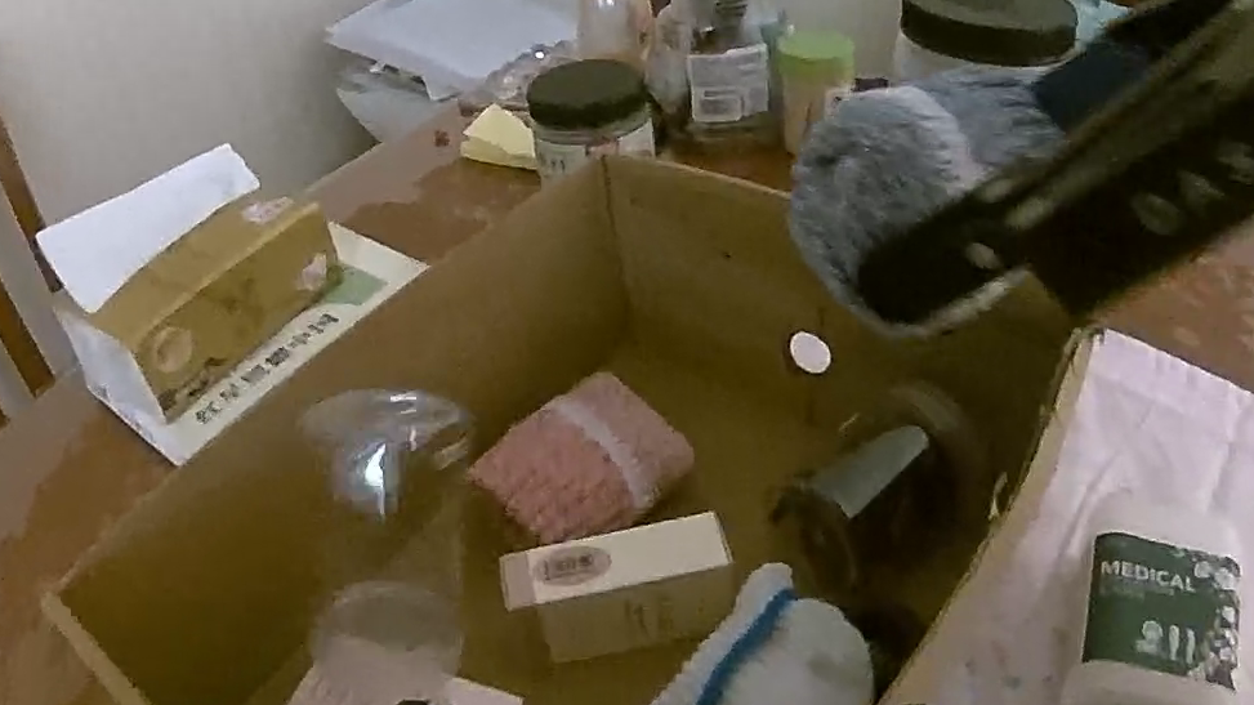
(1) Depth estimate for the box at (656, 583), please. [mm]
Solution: 326 millimeters.
